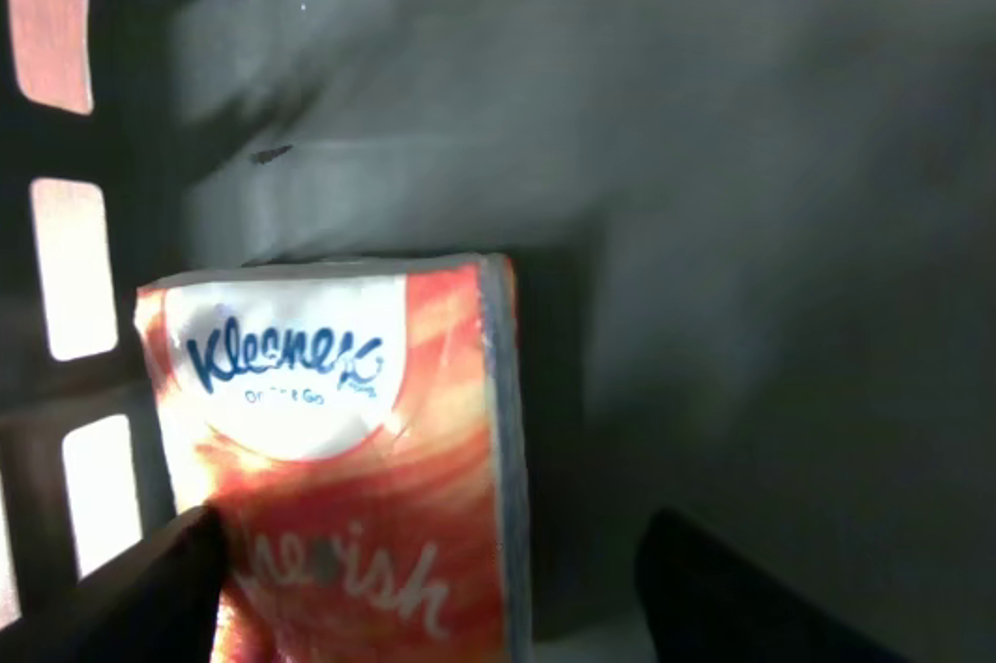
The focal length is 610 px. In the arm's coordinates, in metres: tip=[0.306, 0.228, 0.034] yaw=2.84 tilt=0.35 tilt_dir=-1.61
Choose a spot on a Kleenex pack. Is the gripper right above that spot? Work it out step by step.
Kleenex pack: at (347, 456)
Going straight down, the gripper lands at: (419, 542)
Error right in the image ≈ -0.007 m
Error up in the image ≈ 0.020 m
Image right, in the arm's axes = (cos(yaw), sin(yaw)) = (cos(2.84), sin(2.84)) = (-0.955, 0.297)
Image up, in the arm's axes = (-sin(yaw), cos(yaw)) = (-0.297, -0.955)
Move = error right · image right + error up · image up = -0.007 · (-0.955, 0.297) + 0.020 · (-0.297, -0.955) = (0.001, -0.021) m
Goal = tip + move = (0.306, 0.228) + (0.001, -0.021) = (0.307, 0.207) m
Distance to move = √(0.001² + (-0.021)²) = 0.021 m
Lined up (within 0.02 m)? 0.021 ≥ 0.02, so no
